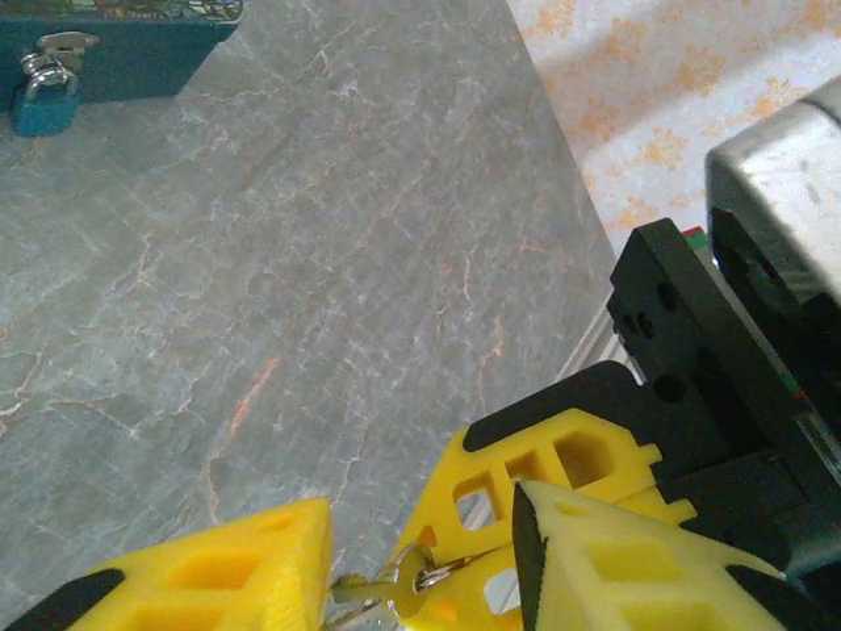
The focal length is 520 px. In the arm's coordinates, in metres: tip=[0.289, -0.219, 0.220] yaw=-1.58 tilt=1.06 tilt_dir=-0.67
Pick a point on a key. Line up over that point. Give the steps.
Key: pixel (371, 601)
Spot straight below the gripper: (89, 493)
Offset right in the picture: about 0.015 m
Offset up in the picture: about -0.022 m
Picture right, in the arm's axes = (cos(yaw), sin(yaw)) = (cos(-1.58), sin(-1.58)) = (-0.009, -1.000)
Picture up, in the arm's axes = (-sin(yaw), cos(yaw)) = (1.000, -0.009)
Move = offset right * picture right + offset up * picture up = 0.015 * (-0.009, -1.000) + (-0.022) * (1.000, -0.009) = (-0.022, -0.015) m
New position = tip + move = (0.289, -0.219) + (-0.022, -0.015) = (0.267, -0.234) m
Distance to move = sqrt((-0.022)^2 + (-0.015)^2) = 0.027 m
Lined up before the move (within 0.02 m)? 0.027 >= 0.02, so no
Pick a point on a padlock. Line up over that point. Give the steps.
Padlock: pixel (42, 99)
Spot straight below the gripper: (89, 493)
Offset right in the picture: about -0.054 m
Offset up in the picture: about 0.168 m
Picture right, in the arm's axes = (cos(yaw), sin(yaw)) = (cos(-1.58), sin(-1.58)) = (-0.009, -1.000)
Picture up, in the arm's axes = (-sin(yaw), cos(yaw)) = (1.000, -0.009)
Move = offset right * picture right + offset up * picture up = -0.054 * (-0.009, -1.000) + 0.168 * (1.000, -0.009) = (0.168, 0.052) m
New position = tip + move = (0.289, -0.219) + (0.168, 0.052) = (0.457, -0.167) m
Distance to move = sqrt(0.168^2 + 0.052^2) = 0.176 m
Lined up before the move (within 0.02 m)? 0.176 >= 0.02, so no
